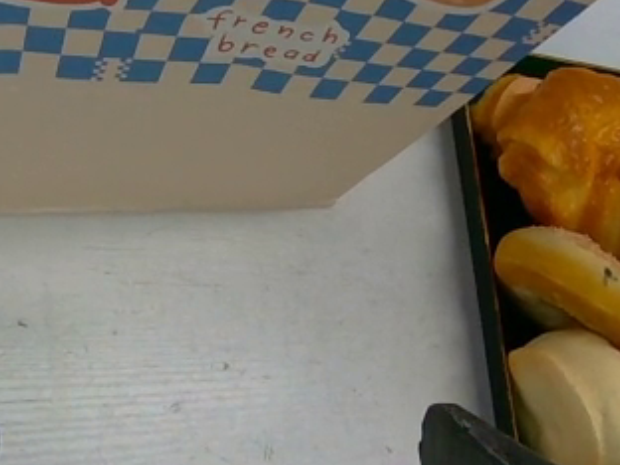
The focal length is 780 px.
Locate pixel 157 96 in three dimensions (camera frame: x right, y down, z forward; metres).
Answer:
(-0.053, -0.047, 0.276)

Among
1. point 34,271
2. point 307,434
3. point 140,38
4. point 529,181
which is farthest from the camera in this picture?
point 529,181

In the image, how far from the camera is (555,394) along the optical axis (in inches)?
14.70

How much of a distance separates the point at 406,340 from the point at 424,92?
5.80 inches

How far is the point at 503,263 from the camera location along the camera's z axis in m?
0.41

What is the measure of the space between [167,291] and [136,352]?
0.03 metres

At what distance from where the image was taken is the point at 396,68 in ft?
0.96

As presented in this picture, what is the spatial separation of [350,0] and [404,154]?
0.21 meters

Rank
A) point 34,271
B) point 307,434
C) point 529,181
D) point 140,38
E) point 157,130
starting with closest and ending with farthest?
point 140,38 < point 157,130 < point 34,271 < point 307,434 < point 529,181

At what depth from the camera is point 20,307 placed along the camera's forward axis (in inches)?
12.75

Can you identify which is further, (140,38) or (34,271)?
(34,271)

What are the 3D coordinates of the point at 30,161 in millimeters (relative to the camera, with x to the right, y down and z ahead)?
(-107, -27, 296)

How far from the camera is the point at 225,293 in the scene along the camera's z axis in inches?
14.63

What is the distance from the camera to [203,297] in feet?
1.20

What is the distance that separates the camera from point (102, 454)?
1.047ft

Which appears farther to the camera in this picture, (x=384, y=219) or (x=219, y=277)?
(x=384, y=219)

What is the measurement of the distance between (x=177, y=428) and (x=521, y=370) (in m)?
0.17

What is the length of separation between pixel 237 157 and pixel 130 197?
54 millimetres

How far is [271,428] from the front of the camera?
35.9cm

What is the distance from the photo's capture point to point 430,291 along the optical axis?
0.43 meters

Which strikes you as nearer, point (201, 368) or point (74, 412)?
point (74, 412)

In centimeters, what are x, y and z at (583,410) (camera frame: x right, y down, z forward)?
(12.4, 8.1, 35.9)

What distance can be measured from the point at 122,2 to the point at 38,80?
0.146 feet
